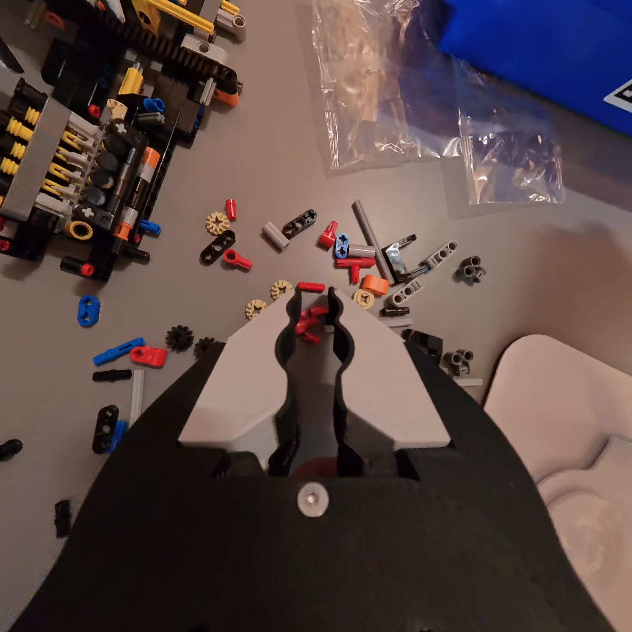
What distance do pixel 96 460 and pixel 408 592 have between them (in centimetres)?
16.3

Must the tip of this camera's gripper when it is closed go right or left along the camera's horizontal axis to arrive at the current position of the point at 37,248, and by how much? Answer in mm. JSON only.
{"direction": "left", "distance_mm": 139}

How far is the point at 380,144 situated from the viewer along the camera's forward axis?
16.6 cm

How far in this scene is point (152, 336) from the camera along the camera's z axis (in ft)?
0.473

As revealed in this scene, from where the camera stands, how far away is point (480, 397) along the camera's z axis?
0.561 ft

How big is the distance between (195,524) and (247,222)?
14.3 centimetres

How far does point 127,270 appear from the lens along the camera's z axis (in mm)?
144

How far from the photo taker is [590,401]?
178 millimetres

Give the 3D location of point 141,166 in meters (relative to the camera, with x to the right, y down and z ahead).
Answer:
(-0.087, -0.075, 0.132)

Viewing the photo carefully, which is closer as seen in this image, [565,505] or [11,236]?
[11,236]

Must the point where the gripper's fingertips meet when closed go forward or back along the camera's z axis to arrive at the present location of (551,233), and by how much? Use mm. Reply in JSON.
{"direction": "forward", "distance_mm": 32}

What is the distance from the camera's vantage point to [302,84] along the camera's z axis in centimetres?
16.4

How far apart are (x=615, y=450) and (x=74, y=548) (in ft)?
0.901

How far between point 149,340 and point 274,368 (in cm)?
9.8

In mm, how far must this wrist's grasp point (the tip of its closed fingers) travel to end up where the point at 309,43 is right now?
156

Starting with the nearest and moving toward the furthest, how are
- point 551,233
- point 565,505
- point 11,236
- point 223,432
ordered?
1. point 223,432
2. point 11,236
3. point 565,505
4. point 551,233

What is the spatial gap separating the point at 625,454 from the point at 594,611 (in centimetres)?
21.5

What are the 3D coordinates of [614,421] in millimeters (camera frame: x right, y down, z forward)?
(202, 71, 180)

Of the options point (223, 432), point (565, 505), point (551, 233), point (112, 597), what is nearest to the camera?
point (112, 597)

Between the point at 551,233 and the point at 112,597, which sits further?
the point at 551,233

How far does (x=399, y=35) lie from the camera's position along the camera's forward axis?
0.166 meters

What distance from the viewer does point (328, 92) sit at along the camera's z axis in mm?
156

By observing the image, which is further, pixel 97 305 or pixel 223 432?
pixel 97 305

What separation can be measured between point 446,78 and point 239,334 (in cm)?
21.5

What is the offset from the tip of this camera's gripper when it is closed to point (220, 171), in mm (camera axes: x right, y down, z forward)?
(-56, -69, 1)

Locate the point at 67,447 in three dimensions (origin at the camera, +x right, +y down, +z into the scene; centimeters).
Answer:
(-12.7, 6.7, 13.5)

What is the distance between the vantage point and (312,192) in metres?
0.162
